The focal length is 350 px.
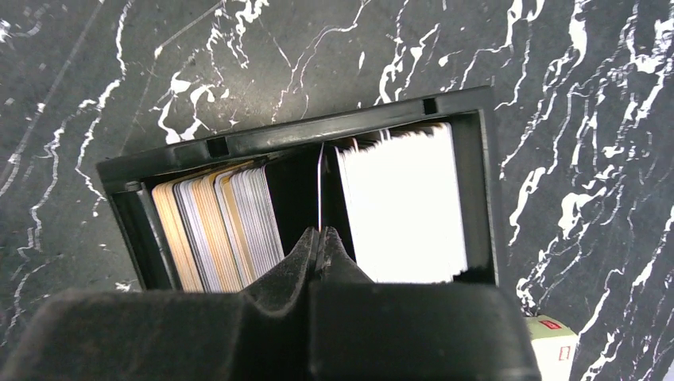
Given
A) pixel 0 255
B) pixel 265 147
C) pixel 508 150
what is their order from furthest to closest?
1. pixel 508 150
2. pixel 0 255
3. pixel 265 147

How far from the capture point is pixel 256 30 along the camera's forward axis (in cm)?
19.5

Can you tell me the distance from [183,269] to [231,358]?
0.474 feet

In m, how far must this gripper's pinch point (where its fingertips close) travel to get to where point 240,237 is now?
0.04

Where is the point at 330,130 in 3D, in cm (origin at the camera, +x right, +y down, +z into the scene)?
(-0.3, -2.5, 13.7)

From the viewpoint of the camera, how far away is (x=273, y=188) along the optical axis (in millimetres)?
171

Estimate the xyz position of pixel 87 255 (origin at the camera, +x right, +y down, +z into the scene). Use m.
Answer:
(-0.138, 0.034, 0.188)

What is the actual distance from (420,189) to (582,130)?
7.63 inches

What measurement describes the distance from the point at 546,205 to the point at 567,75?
0.337 feet

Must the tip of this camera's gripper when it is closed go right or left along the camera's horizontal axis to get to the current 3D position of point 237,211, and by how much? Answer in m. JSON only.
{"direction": "left", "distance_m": 0.040}

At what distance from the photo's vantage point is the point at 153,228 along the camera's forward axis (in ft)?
0.52

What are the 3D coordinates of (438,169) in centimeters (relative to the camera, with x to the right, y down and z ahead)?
(5.2, -1.3, 17.9)

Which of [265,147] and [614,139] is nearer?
[265,147]

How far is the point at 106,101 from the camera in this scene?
17.9 cm

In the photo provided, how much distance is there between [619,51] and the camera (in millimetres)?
277

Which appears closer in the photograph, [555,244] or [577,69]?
[577,69]

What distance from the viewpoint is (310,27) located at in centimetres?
20.4

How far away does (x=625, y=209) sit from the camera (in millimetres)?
309

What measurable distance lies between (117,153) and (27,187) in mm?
45

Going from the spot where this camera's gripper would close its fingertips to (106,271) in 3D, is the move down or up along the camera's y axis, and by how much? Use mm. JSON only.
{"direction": "down", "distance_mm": 26}

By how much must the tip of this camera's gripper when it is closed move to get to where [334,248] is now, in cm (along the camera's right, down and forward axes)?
(0.7, 0.1, -3.5)

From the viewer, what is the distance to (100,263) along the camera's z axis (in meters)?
0.19

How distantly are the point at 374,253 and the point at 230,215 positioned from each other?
74 millimetres

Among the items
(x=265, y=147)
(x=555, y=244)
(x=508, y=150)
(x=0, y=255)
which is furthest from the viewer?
(x=555, y=244)

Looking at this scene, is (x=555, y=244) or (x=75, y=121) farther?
(x=555, y=244)

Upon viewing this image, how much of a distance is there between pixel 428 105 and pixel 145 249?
148 mm

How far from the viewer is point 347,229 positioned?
0.560ft
